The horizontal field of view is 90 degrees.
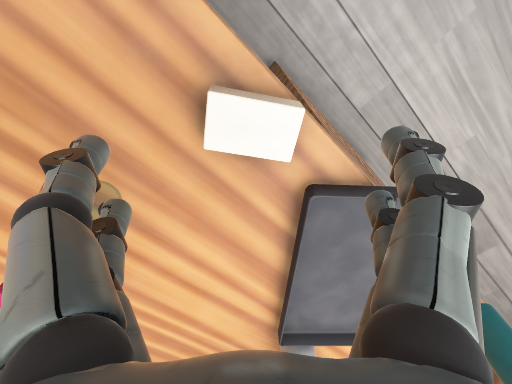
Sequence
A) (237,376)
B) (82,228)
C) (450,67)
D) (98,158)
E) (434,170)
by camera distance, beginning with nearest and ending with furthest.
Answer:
(237,376), (82,228), (434,170), (98,158), (450,67)

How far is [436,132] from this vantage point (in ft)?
3.438

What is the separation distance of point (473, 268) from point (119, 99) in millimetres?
256

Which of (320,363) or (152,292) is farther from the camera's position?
(152,292)

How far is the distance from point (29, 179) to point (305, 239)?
30.8 centimetres

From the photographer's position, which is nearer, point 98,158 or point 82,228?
point 82,228

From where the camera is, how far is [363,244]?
32.7cm

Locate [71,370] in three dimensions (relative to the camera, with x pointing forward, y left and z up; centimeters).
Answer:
(3.7, 2.7, -2.6)

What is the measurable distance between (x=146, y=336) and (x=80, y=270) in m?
0.472

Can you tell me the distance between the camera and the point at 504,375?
0.348 metres

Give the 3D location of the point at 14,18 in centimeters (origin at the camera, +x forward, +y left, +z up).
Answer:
(19.0, 17.9, 12.8)

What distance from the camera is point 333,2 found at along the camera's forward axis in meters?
0.800

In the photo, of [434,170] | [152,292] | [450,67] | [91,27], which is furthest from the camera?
[450,67]

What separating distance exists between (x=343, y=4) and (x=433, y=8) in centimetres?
29.1

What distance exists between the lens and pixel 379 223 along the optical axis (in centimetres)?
12.3

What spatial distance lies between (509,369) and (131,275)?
0.525m

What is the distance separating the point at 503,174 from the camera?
117.0 centimetres

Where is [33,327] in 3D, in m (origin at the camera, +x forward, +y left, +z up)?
(0.041, 0.036, -0.022)

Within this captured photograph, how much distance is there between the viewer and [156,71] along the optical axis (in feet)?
0.698

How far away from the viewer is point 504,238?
55.05 inches

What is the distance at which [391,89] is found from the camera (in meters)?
0.949

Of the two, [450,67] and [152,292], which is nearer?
[152,292]

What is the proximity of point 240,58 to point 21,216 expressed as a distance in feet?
0.619
